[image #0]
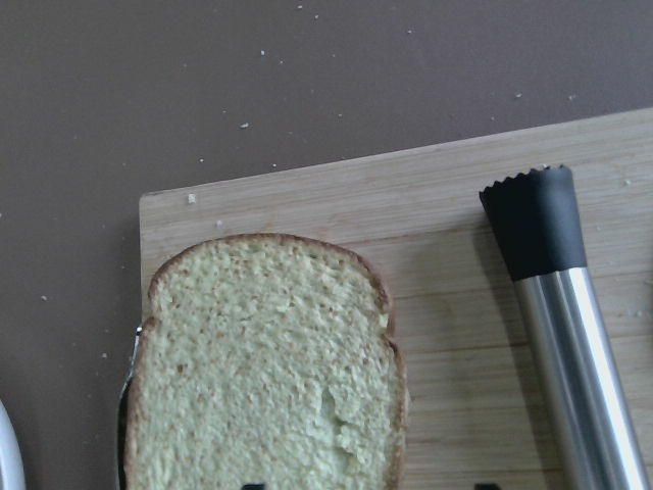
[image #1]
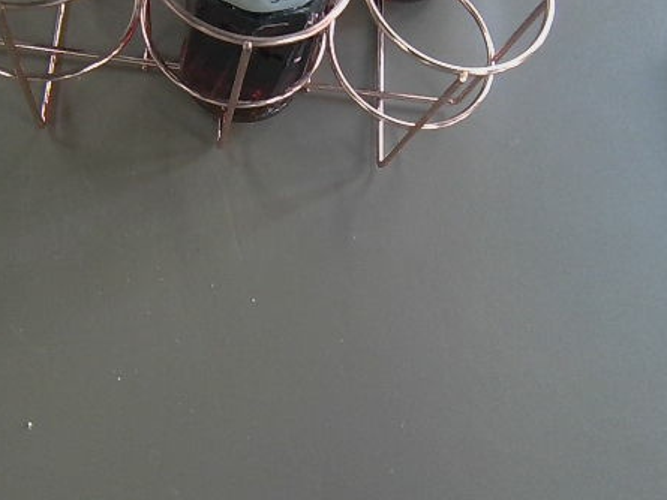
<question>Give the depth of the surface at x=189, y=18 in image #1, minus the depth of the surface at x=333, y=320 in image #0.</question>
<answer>2.8 inches</answer>
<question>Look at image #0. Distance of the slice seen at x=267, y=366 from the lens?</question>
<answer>7.2 inches</answer>
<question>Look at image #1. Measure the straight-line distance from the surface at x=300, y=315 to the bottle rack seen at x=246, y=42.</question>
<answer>5.9 inches</answer>
